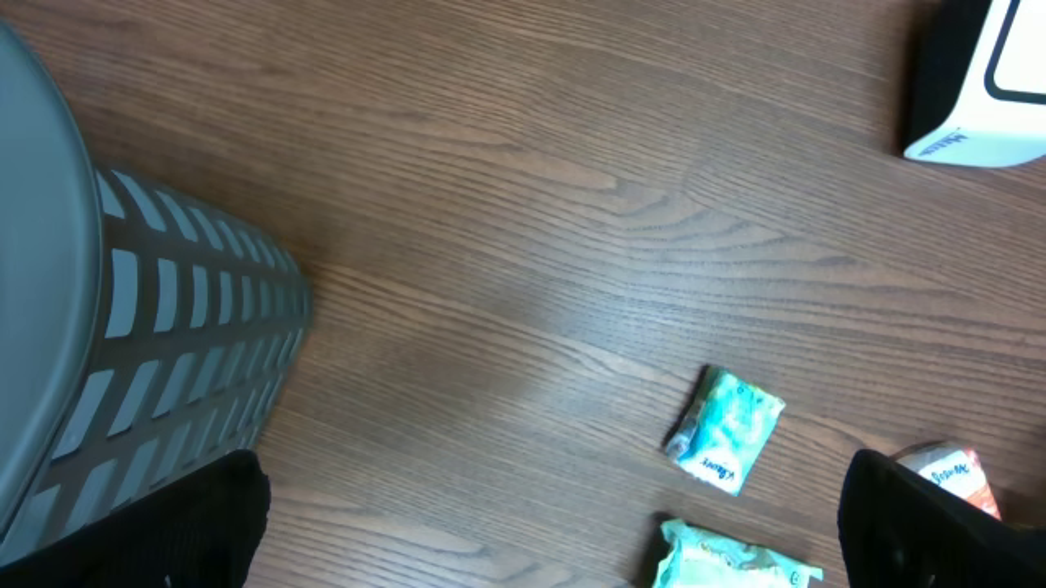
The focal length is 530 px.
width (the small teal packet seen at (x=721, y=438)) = 2.1in
